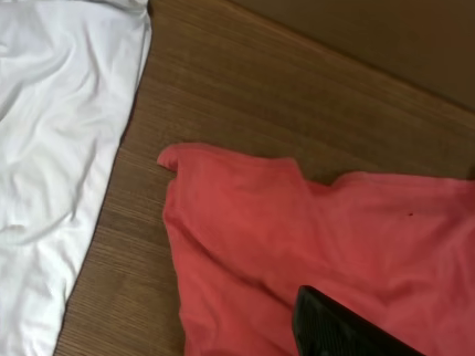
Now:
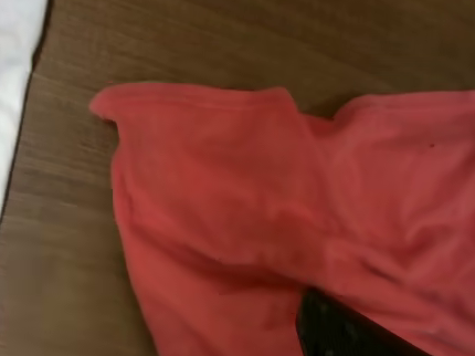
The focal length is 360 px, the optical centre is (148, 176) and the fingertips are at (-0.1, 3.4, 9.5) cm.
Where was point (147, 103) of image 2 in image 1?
[198, 154]
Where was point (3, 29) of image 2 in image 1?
[104, 120]
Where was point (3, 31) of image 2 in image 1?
[104, 121]
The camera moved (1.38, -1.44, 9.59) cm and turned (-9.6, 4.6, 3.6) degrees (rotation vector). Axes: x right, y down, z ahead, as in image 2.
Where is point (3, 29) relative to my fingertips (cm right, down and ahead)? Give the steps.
Match in image 1: (104, 120)
Lens distortion: small
Corrected for the turn = (104, 120) rotated by (9.6, -4.6, -3.6) degrees = (66, 59)
Parallax in x = 66 − 3 = 63 px
Pixels from centre = 66 − 148 = -82 px
Depth = (focal length × move right − pixels from centre × move ahead) / parallax = (360 × 1.38 − (-82) × 9.59) / 63 = (496.8 − (-786.38)) / 63 = 1283.18 / 63 = 20.4 cm
Right of the camera = (x − centre x) × depth / focal length = (3 − 148) × 20.4 / 360 = -8.2 cm
Down from the camera = (y − centre y) × depth / focal length = (29 − 176) × 20.4 / 360 = -8.3 cm
Offset = (right, down, depth) − fingertips = (-8.2, -8.3, 20.4) − (-0.1, 3.4, 9.5) = (-8.1, -11.7, 10.9) cm
If I closed now, would that point be between the fingertips? no
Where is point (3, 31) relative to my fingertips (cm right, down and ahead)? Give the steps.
Match in image 1: (104, 121)
Lens distortion: small
Corrected for the turn = (104, 121) rotated by (9.6, -4.6, -3.6) degrees = (66, 60)
Parallax in x = 66 − 3 = 63 px
Pixels from centre = 66 − 148 = -82 px
Depth = (focal length × move right − pixels from centre × move ahead) / parallax = (360 × 1.38 − (-82) × 9.59) / 63 = (496.8 − (-786.38)) / 63 = 1283.18 / 63 = 20.4 cm
Right of the camera = (x − centre x) × depth / focal length = (3 − 148) × 20.4 / 360 = -8.2 cm
Down from the camera = (y − centre y) × depth / focal length = (31 − 176) × 20.4 / 360 = -8.2 cm
Offset = (right, down, depth) − fingertips = (-8.2, -8.2, 20.4) − (-0.1, 3.4, 9.5) = (-8.1, -11.6, 10.9) cm
If I closed now, would that point be between the fingertips? no
